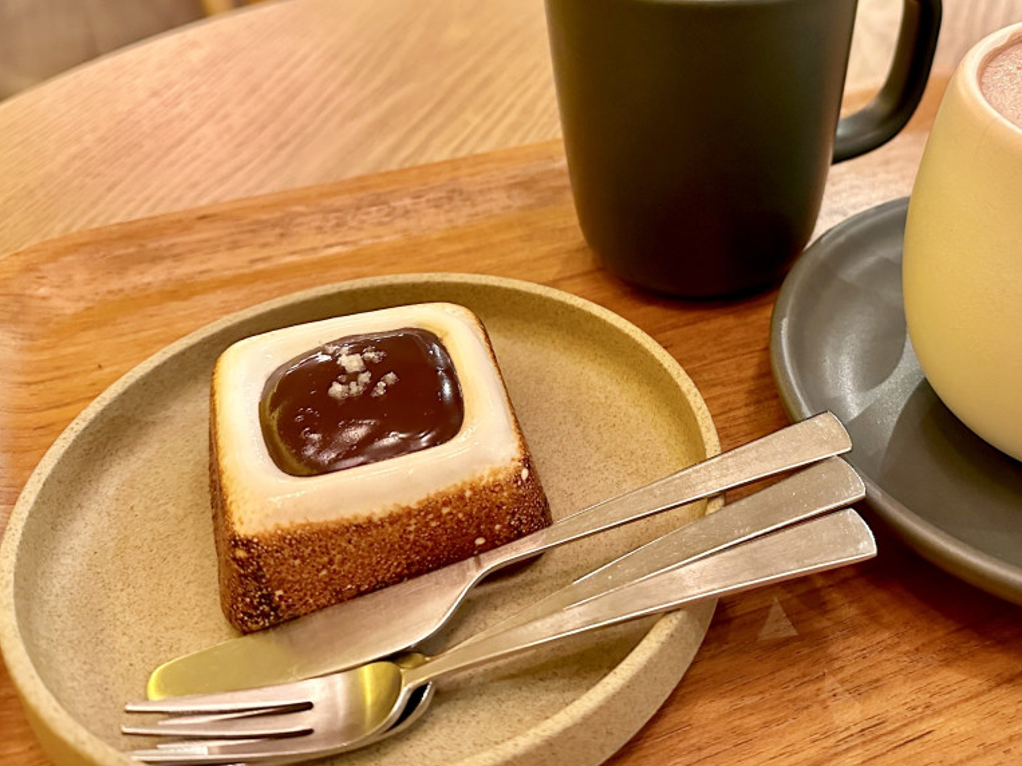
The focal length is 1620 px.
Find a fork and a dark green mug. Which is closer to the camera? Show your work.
Fork: pixel (414, 679), depth ≈ 32.8 cm
Dark green mug: pixel (718, 81), depth ≈ 40.9 cm
Compare the depths: 32.8 < 40.9
Answer: fork
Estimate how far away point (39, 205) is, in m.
0.511
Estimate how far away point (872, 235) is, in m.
0.460
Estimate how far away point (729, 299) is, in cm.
45.7
